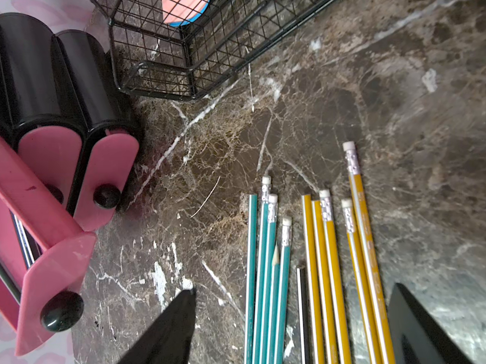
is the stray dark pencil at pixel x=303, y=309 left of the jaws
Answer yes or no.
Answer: no
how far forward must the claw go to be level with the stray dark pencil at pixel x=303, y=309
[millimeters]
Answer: about 60 mm
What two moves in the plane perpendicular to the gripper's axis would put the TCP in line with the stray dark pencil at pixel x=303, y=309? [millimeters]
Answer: right: 14 mm, down: 87 mm
